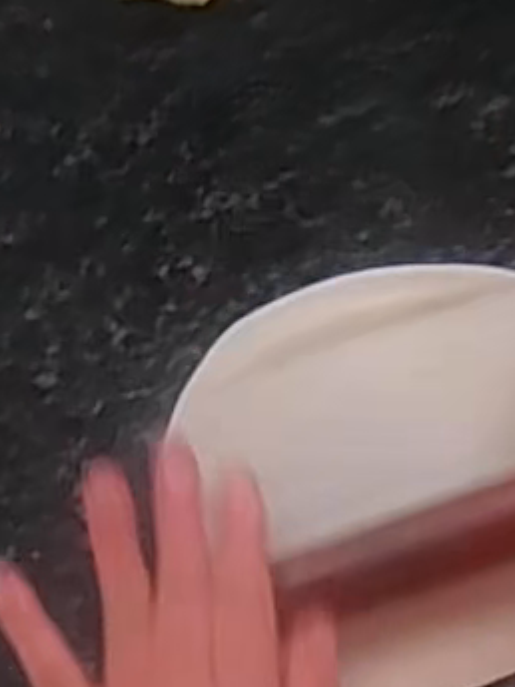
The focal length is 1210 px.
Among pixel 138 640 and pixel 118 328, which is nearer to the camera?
pixel 138 640

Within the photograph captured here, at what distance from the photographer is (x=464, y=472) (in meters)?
0.420

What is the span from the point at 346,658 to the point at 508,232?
16.4 centimetres

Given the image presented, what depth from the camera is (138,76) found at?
456mm

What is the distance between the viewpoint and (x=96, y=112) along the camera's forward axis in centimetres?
45.9

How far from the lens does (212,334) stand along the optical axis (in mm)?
451

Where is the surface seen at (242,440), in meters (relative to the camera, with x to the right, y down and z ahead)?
(-0.006, 0.035, 0.438)

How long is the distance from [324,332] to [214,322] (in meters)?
0.042

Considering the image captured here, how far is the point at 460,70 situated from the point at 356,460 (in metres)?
0.145

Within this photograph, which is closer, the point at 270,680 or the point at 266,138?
the point at 270,680

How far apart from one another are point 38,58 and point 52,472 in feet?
0.516

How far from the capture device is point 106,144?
18.05 inches

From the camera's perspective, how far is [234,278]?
45.2 cm

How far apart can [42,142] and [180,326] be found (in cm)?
8.9

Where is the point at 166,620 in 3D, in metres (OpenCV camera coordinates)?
(-0.031, 0.093, 0.406)

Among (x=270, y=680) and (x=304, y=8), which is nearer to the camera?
(x=270, y=680)

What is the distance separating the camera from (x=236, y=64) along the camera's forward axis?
1.480 feet

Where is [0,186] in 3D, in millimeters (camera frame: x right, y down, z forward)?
(-98, -60, 462)

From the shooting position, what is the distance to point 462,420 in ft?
1.384

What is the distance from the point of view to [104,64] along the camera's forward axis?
1.502 feet

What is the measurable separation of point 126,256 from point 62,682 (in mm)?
156
